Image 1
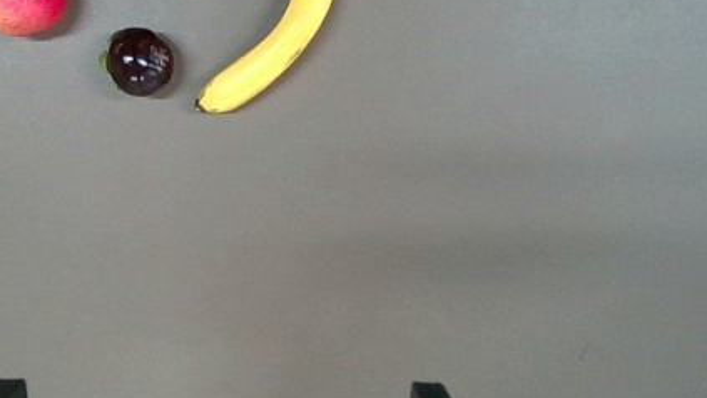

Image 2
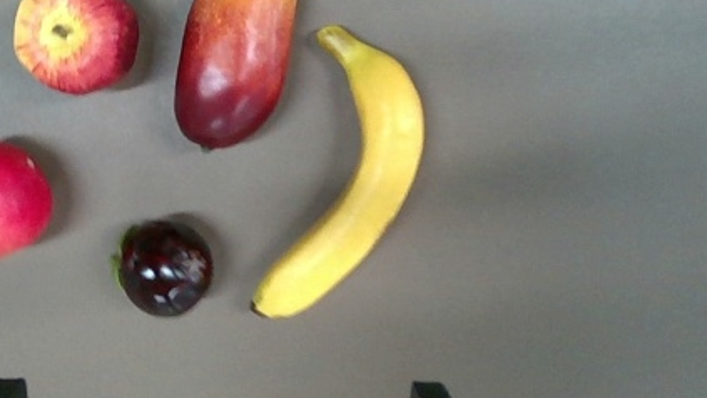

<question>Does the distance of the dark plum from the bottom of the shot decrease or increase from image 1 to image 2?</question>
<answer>Decrease</answer>
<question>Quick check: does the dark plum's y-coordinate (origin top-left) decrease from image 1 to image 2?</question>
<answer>No</answer>
